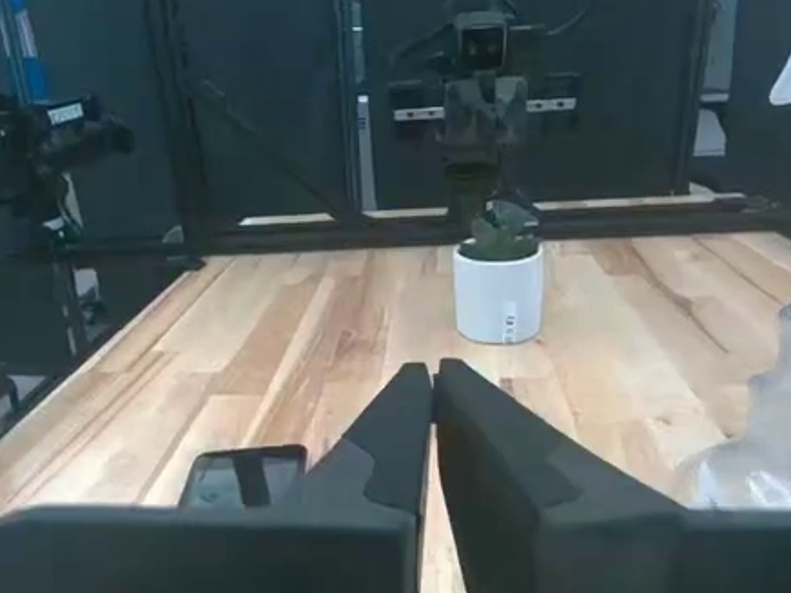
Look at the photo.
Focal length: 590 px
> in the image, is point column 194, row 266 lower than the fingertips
no
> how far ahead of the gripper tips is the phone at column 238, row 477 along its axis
7.5 in
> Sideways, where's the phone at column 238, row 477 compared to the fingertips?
left: 3.6 in
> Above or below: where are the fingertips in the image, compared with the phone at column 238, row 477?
above
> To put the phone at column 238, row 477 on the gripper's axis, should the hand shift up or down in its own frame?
down
